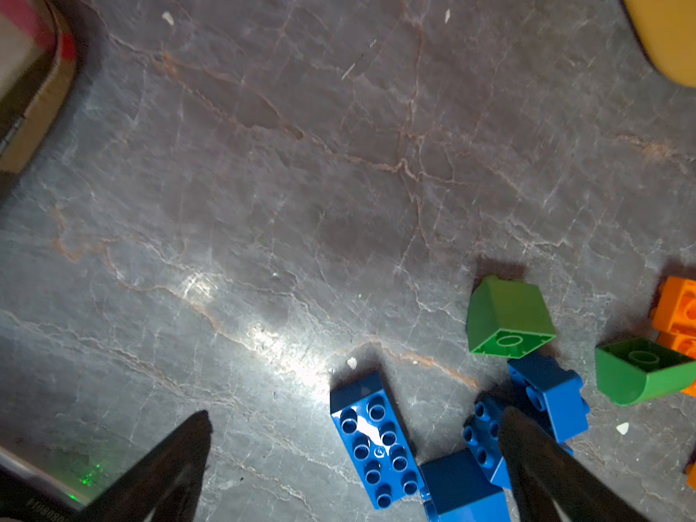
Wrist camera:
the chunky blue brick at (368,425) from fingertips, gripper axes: Right 0.3 inches; down 2.3 inches; forward 1.7 inches
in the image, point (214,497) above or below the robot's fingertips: Below
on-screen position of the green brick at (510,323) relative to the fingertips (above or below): Above
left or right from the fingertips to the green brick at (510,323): Right
